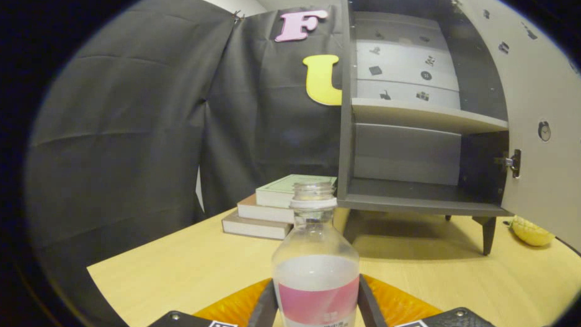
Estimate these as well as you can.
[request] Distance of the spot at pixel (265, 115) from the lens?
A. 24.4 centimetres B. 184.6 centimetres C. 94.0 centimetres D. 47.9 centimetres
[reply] C. 94.0 centimetres
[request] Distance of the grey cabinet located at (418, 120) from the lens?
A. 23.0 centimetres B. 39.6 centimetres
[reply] B. 39.6 centimetres
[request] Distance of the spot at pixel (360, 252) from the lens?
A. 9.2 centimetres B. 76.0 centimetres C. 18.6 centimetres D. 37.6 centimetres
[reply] D. 37.6 centimetres
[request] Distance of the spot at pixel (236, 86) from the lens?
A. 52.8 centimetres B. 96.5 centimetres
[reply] B. 96.5 centimetres
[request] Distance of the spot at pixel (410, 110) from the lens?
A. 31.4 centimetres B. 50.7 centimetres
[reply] A. 31.4 centimetres
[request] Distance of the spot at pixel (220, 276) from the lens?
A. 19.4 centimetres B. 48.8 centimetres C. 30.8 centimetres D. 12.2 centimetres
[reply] C. 30.8 centimetres
